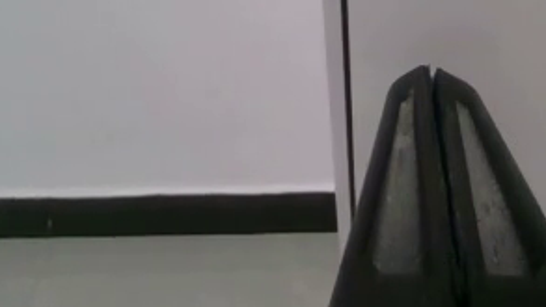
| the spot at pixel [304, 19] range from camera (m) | 0.709 |
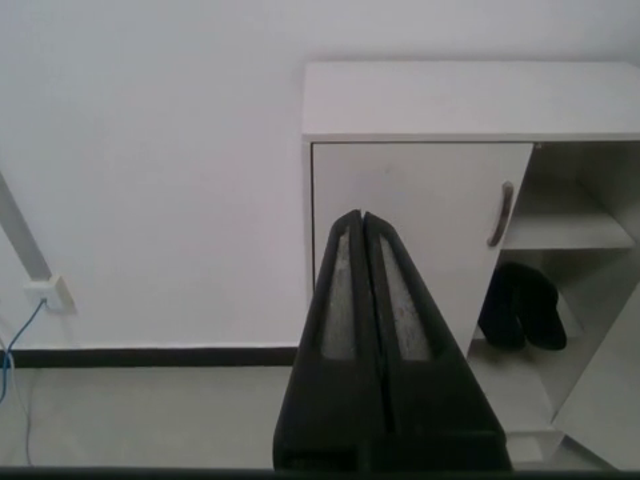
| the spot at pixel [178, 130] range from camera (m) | 0.841 |
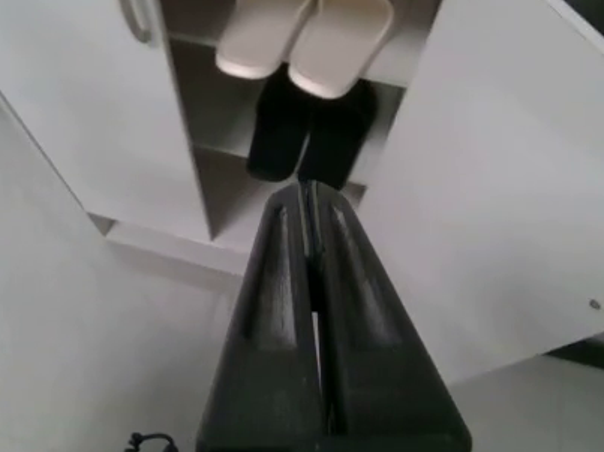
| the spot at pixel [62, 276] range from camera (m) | 1.106 |
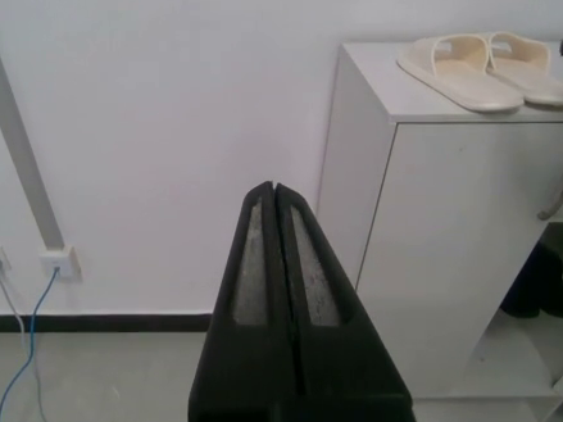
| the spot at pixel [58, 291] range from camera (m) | 1.108 |
